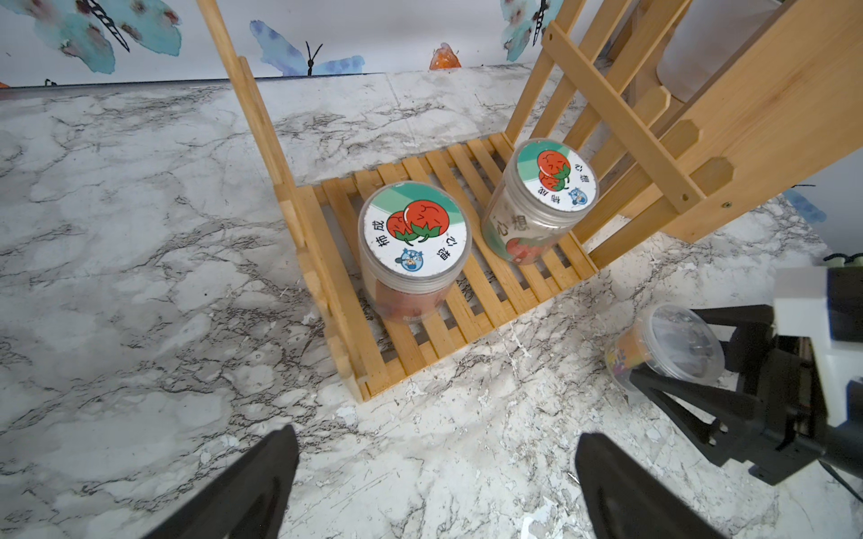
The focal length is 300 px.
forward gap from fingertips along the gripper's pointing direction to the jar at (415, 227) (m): 0.147
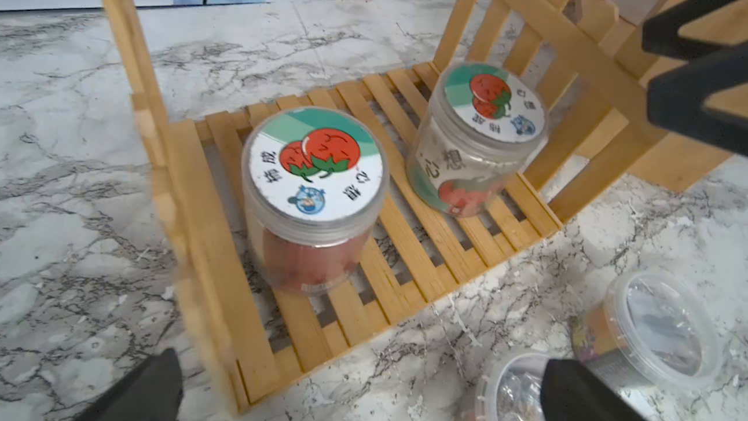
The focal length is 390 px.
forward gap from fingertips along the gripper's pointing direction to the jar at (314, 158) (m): 0.132
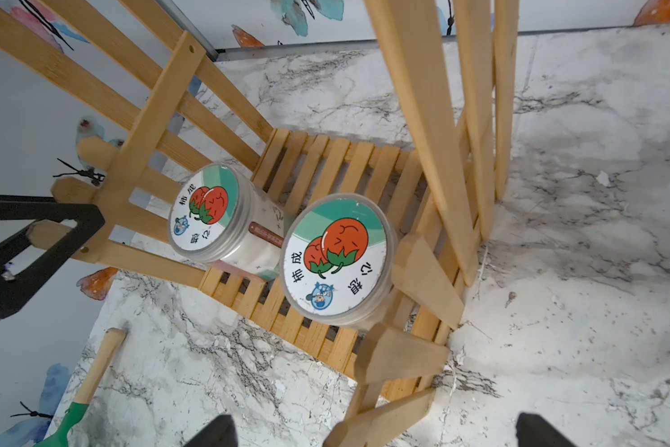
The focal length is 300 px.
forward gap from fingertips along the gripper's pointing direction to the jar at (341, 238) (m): 0.121
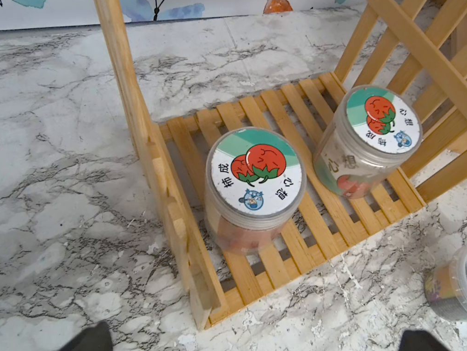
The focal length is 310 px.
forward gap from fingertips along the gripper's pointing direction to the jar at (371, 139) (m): 0.203
